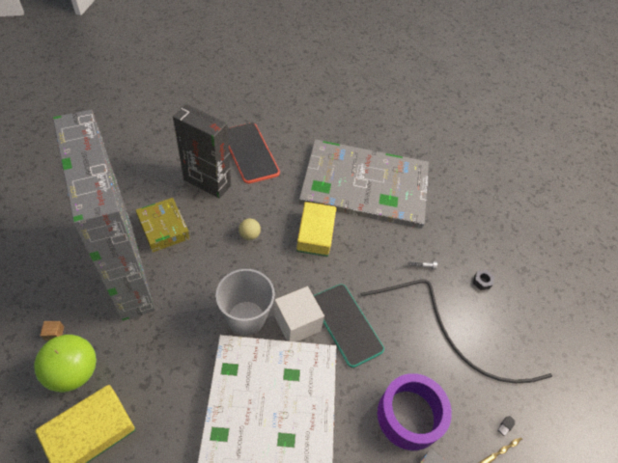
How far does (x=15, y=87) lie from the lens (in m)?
1.119

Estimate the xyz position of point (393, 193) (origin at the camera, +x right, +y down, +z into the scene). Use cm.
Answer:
(17.0, -7.7, 101.3)

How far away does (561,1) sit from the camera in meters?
1.546

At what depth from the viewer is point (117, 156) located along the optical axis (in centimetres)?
102.8

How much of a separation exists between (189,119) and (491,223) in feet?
2.030

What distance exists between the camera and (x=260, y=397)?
2.455 ft

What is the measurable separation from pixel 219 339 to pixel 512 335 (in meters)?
0.500

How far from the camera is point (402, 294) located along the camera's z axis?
0.900 meters

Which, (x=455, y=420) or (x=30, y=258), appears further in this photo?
(x=30, y=258)

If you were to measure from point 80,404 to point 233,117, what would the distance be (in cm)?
66.8

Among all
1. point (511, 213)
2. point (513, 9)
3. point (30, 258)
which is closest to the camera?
point (30, 258)

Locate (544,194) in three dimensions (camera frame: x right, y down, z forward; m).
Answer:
(0.501, -0.079, 1.072)

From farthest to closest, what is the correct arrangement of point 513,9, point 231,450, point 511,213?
point 513,9, point 511,213, point 231,450

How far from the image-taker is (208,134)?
33.68 inches

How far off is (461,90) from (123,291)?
0.935 m

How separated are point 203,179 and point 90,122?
29.3 cm

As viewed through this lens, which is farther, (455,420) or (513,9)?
(513,9)

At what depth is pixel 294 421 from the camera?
0.733 meters

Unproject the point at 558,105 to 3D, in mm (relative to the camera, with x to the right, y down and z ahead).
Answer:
(620, -313, 1251)

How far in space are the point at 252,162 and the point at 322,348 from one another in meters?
0.430

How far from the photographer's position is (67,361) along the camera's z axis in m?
0.707

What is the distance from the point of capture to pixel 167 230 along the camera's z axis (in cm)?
90.3
